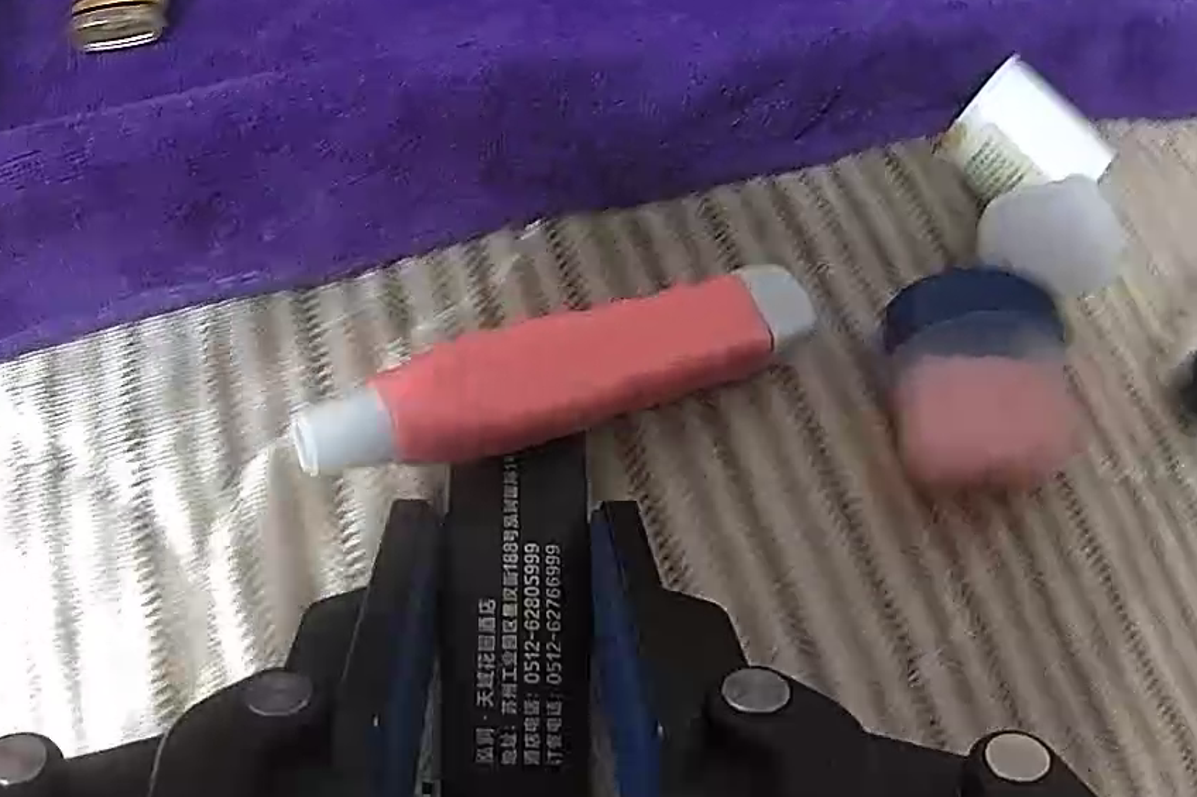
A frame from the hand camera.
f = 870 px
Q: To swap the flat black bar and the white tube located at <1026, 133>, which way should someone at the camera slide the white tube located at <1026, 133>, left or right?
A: left
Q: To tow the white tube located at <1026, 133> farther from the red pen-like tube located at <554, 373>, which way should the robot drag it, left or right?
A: right
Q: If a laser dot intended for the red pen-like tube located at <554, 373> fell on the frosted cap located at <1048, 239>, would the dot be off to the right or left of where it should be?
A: right
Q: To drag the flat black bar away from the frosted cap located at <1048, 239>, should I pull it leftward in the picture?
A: yes
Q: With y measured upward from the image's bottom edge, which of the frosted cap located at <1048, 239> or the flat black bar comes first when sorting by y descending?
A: the frosted cap
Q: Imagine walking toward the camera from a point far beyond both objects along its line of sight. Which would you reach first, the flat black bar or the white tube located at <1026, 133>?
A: the white tube
